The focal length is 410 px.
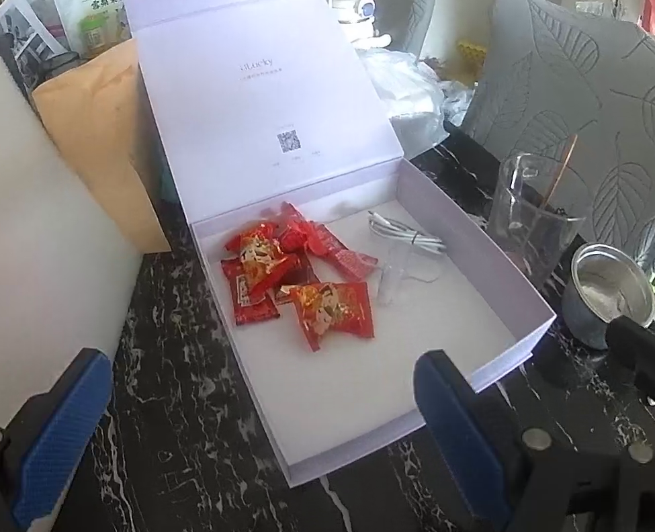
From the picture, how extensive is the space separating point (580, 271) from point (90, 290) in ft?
1.454

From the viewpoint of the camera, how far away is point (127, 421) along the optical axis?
11.10 inches

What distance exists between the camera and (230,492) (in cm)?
25.4

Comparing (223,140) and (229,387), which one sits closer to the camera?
(229,387)

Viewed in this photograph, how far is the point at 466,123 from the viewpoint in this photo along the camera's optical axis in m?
0.641

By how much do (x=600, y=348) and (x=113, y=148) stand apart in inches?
18.24

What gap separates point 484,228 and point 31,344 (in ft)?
1.421

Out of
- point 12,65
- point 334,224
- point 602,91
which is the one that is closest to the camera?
point 12,65

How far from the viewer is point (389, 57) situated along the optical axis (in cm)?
45.0

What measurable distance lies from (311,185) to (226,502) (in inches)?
10.98

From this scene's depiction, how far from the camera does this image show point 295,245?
0.369m

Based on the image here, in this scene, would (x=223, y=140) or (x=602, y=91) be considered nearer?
(x=223, y=140)

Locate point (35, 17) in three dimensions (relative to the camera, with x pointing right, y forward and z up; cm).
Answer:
(-45.4, 44.6, 39.6)

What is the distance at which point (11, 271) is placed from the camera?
0.217 meters

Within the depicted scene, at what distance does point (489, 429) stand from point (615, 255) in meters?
0.355

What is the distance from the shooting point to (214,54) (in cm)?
36.3

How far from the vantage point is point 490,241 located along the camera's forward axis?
1.090ft

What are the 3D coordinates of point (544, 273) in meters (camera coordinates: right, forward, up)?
(0.197, 0.336, -0.010)

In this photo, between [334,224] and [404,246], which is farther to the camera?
[334,224]

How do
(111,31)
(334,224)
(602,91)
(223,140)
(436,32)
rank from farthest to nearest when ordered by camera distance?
(436,32)
(111,31)
(602,91)
(334,224)
(223,140)

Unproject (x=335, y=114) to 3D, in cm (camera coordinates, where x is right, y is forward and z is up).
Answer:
(1.1, 38.9, 14.9)

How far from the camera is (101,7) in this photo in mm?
503

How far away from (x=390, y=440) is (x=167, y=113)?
1.106ft
